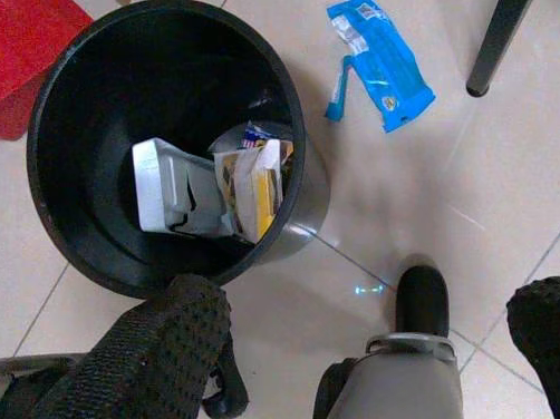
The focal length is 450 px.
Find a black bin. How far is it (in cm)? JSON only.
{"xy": [173, 69], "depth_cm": 46.2}
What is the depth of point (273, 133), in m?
0.588
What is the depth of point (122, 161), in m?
0.502
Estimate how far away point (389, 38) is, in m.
0.568
